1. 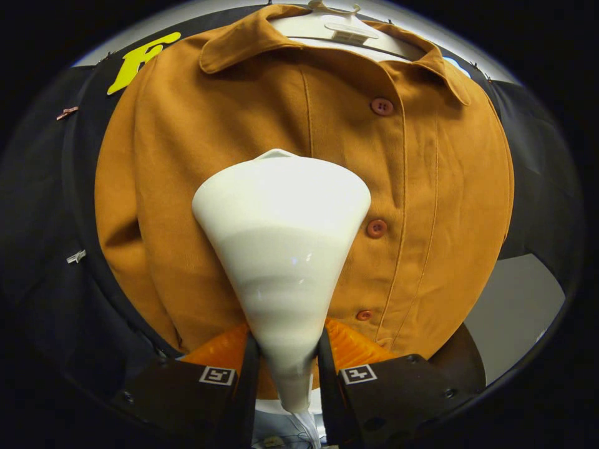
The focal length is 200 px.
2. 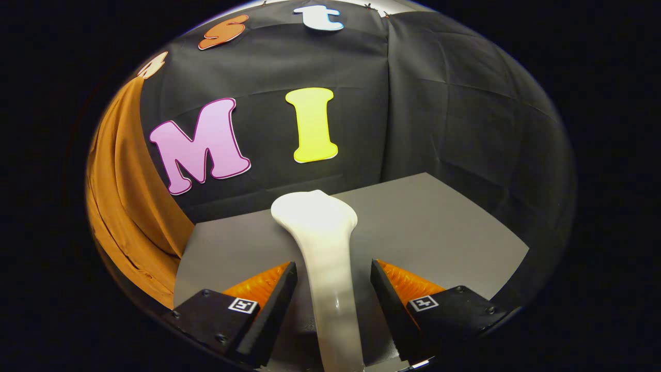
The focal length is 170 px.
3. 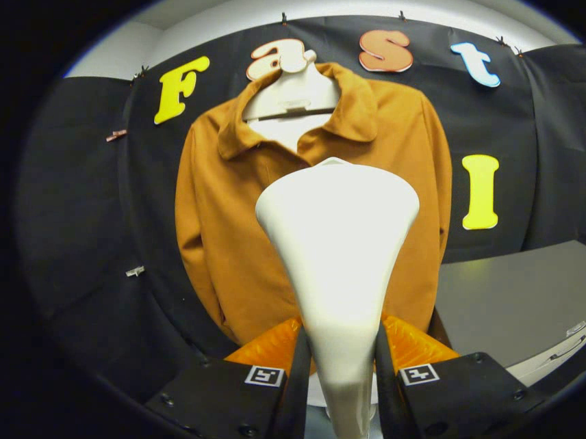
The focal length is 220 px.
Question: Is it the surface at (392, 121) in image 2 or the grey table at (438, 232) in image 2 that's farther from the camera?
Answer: My answer is the surface at (392, 121) in image 2.

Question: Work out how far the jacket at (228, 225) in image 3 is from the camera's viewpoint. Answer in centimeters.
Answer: 31.7 centimetres.

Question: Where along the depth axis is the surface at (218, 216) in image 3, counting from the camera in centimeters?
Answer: It's about 32.0 centimetres away.

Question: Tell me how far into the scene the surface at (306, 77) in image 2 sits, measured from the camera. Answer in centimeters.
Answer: Close to 45.6 centimetres.

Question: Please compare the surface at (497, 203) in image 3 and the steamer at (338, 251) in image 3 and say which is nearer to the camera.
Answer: I'd say the steamer at (338, 251) in image 3.

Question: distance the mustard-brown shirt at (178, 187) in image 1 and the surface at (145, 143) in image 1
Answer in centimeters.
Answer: Close to 5.1 centimetres.

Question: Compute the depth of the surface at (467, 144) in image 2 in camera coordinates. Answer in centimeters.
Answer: The camera is 44.8 centimetres from the surface at (467, 144) in image 2.

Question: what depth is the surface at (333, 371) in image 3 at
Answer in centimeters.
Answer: About 9.8 centimetres.

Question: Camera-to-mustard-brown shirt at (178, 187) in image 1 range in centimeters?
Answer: I'd estimate 11.2 centimetres.

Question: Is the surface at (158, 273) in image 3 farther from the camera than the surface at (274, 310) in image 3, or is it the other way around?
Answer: The more distant is the surface at (158, 273) in image 3.

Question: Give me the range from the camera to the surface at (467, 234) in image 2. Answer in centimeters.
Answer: Somewhere near 17.9 centimetres.

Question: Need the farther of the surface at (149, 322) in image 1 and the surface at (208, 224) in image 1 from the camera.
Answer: The surface at (149, 322) in image 1, it's more distant.

